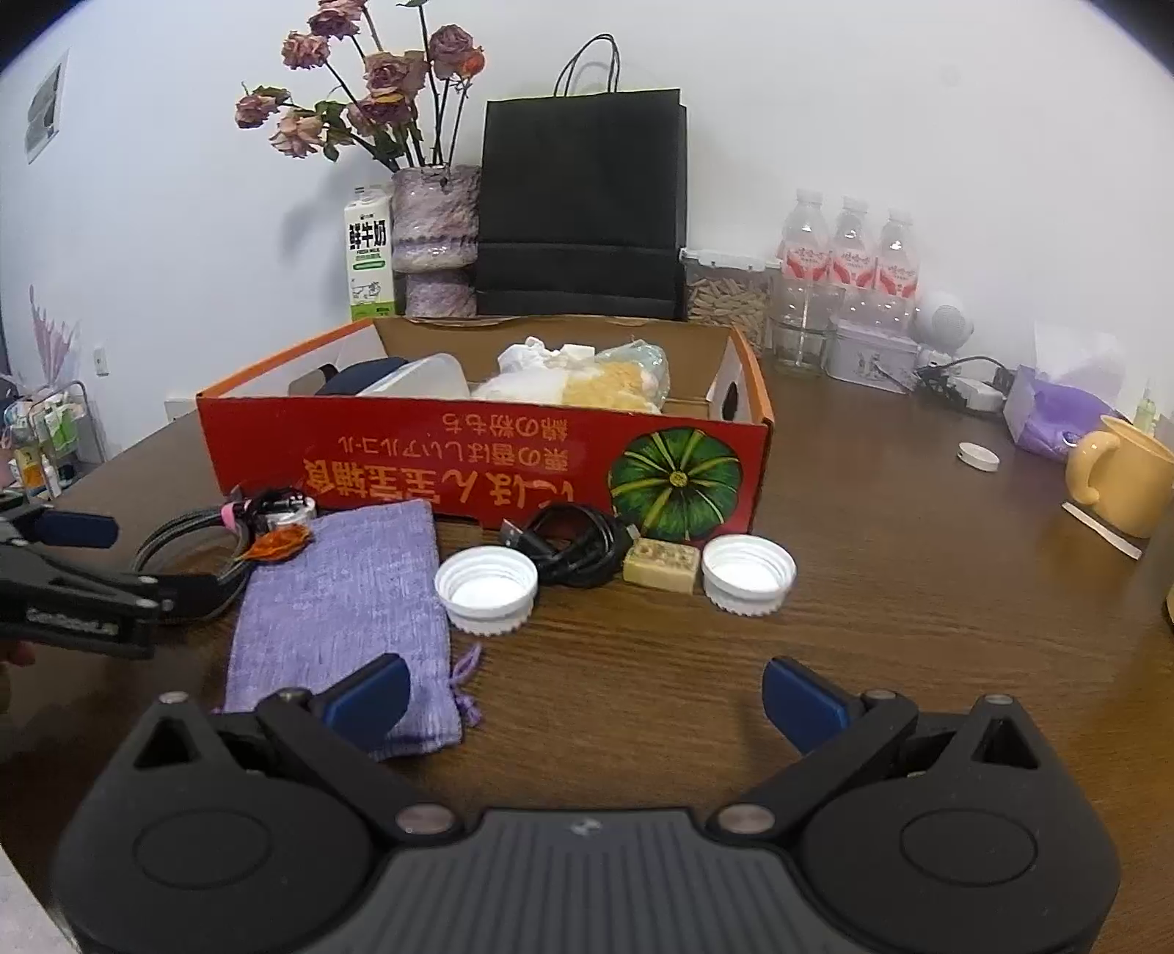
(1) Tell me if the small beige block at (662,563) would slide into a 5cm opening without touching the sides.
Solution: Yes
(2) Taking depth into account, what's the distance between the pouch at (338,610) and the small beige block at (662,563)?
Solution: 14.2cm
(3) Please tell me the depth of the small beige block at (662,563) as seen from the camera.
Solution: 23.8cm
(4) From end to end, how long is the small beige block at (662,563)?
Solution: 3.3cm
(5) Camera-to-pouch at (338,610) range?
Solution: 21.2cm
